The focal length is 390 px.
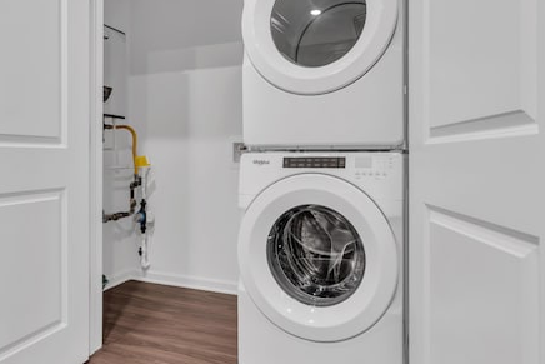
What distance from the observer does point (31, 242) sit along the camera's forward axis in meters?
1.34

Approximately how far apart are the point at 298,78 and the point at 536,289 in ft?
3.26

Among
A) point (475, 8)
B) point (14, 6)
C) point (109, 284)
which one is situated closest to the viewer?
point (475, 8)

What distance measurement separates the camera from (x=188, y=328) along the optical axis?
1999 mm

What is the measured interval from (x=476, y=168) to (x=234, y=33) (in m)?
2.04

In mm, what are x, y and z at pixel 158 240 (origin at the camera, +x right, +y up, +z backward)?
(-779, -394, -2667)

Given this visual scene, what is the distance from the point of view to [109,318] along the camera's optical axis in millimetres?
2105

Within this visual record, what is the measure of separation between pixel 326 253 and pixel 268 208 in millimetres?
291

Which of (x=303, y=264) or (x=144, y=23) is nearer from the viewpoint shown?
(x=303, y=264)

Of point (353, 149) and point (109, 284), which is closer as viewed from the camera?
point (353, 149)

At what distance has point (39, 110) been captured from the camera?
134cm

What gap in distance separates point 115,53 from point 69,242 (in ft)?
4.97

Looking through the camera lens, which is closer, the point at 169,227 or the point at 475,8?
the point at 475,8

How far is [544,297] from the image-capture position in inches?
18.3

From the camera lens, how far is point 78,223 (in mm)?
1542

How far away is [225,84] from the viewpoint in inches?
94.2

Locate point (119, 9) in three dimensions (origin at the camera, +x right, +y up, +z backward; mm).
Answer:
(-1031, 1162, -2550)

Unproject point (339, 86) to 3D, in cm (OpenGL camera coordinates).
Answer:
(22, 31, -128)

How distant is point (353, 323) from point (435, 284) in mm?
530

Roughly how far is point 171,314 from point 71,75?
134 cm

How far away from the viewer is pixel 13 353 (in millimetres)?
1303

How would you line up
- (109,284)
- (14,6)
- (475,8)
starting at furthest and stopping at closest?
(109,284), (14,6), (475,8)

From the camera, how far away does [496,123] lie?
56 cm
